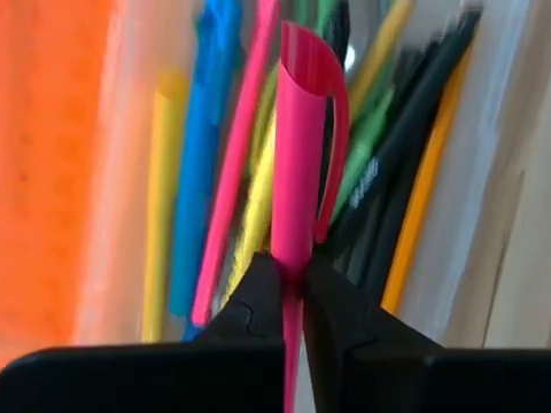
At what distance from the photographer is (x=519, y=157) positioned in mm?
166

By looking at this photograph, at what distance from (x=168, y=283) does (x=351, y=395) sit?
0.386ft

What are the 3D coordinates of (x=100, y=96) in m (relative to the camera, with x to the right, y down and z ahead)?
(-0.079, -0.050, 0.166)

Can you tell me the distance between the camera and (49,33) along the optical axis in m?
0.162

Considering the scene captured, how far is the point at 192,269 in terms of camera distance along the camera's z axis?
0.521ft

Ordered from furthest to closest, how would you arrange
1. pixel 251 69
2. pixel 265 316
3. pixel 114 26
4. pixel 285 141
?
pixel 114 26 > pixel 251 69 > pixel 285 141 > pixel 265 316

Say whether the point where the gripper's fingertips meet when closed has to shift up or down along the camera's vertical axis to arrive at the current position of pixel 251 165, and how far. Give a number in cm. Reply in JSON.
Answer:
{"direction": "up", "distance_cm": 3.6}

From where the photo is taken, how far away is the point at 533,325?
0.566ft

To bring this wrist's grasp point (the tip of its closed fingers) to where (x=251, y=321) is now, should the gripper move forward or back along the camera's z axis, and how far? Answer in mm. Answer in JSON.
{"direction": "back", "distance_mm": 43}

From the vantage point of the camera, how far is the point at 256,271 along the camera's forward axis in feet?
0.303

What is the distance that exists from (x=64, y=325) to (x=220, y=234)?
9.4cm

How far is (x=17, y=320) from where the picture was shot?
174 mm

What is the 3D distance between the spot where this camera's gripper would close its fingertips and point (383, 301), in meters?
0.069

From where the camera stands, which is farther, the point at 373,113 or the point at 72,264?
the point at 72,264

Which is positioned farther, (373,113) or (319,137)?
(373,113)

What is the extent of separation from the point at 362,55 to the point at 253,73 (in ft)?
0.145

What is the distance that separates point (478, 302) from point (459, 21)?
12.1 cm

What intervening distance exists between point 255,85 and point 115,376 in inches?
5.00

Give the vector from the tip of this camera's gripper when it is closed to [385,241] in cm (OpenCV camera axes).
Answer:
(3.9, -0.5, 4.9)

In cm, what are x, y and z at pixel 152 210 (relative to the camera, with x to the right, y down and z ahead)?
(-5.4, 0.2, 16.1)

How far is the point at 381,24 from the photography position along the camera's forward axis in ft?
0.483

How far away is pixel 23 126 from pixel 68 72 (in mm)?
32

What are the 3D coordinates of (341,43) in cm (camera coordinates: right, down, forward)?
(2.6, -6.4, 14.6)

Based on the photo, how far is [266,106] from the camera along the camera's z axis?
0.144 meters

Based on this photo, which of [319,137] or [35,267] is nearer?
[319,137]

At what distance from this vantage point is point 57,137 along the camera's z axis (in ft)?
0.547

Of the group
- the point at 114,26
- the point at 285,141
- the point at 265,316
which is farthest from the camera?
the point at 114,26
